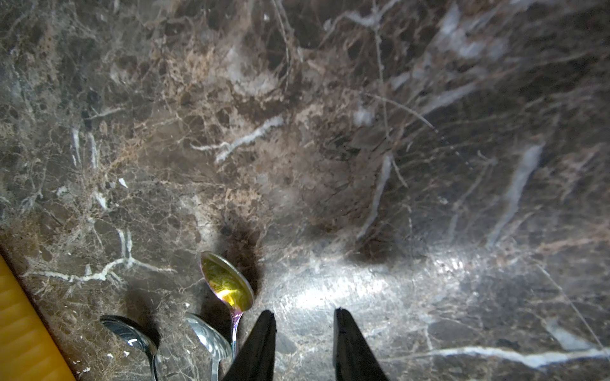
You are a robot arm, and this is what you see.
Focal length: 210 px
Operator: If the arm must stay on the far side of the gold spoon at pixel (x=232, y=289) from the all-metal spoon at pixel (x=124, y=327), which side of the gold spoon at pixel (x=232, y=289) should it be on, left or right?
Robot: right
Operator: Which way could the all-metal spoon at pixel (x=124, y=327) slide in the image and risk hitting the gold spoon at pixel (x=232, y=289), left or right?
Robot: right
